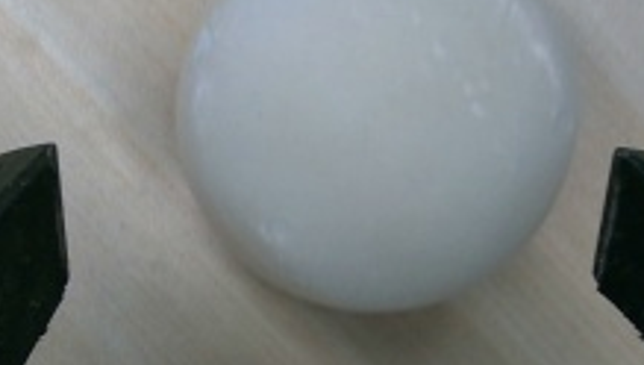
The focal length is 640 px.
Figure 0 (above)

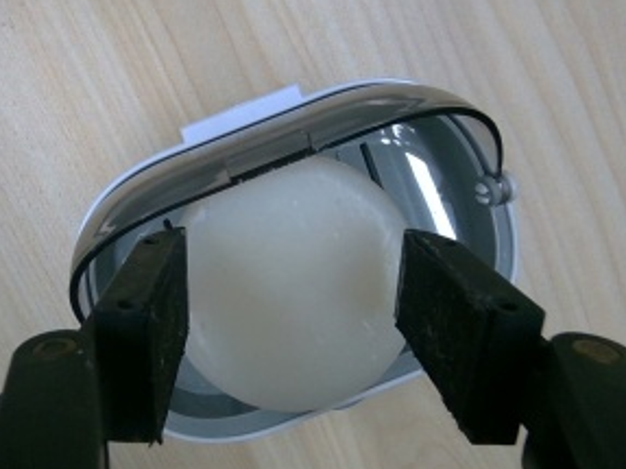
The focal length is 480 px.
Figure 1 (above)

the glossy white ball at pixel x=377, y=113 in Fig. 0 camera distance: 10.0 centimeters
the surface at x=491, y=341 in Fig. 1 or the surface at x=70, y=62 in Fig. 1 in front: the surface at x=491, y=341 in Fig. 1
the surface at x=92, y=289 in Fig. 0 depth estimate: 14.0 centimeters
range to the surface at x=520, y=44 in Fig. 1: 19.4 centimeters
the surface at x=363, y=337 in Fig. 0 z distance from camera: 14.4 centimeters
